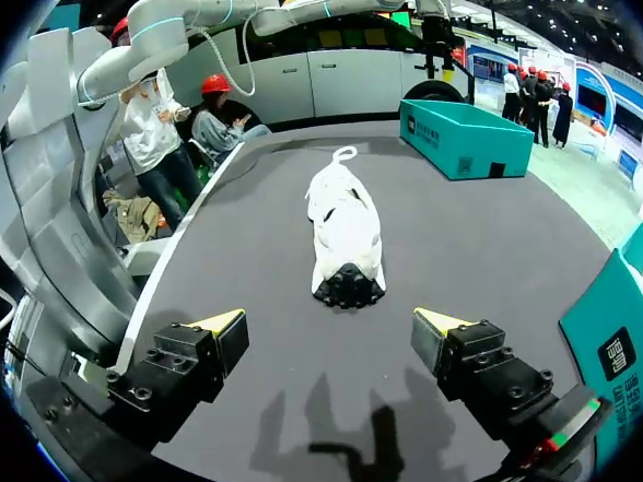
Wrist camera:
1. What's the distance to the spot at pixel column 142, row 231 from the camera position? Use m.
1.37 meters.
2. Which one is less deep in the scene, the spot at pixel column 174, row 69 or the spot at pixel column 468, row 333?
The spot at pixel column 468, row 333.
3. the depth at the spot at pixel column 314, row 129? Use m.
0.93 meters.
